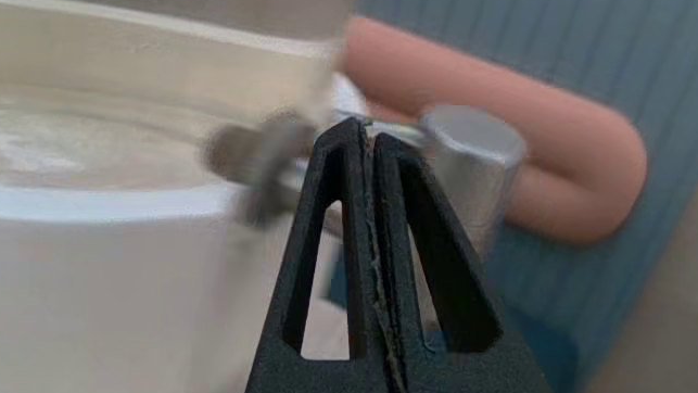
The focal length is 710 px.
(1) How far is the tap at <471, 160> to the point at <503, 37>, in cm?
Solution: ~99.6 centimeters
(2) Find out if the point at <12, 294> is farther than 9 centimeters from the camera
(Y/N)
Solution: Y
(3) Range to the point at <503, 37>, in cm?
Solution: ~111.2 centimeters
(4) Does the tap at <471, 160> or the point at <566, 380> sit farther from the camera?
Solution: the point at <566, 380>
